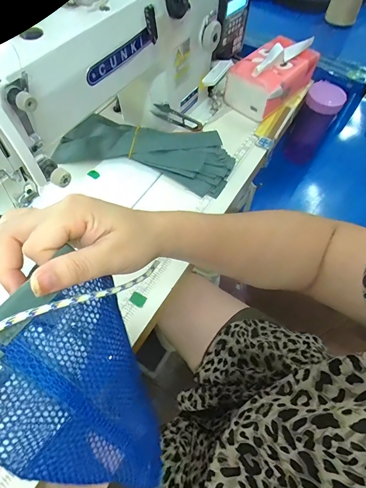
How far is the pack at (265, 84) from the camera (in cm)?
59.1
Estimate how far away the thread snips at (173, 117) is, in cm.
52.6
